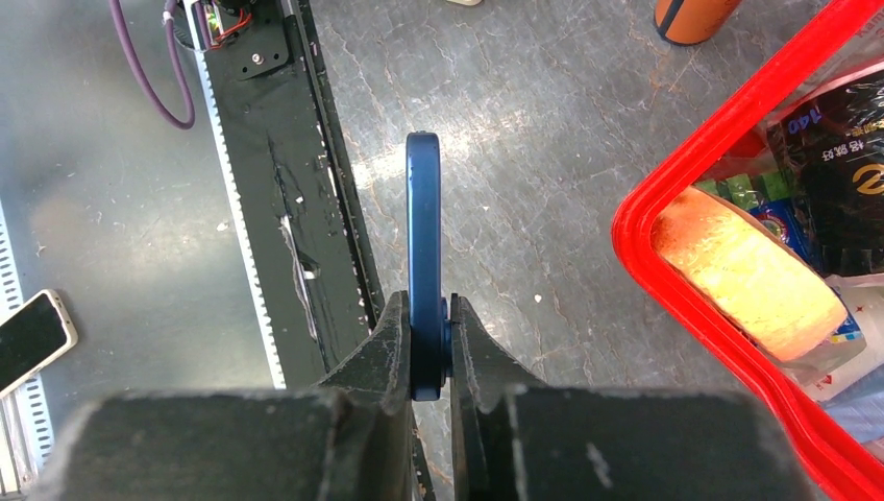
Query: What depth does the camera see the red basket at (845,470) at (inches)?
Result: That's 6.7 inches.
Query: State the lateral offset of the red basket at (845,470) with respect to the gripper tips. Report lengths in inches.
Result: Should be 6.2 inches right.
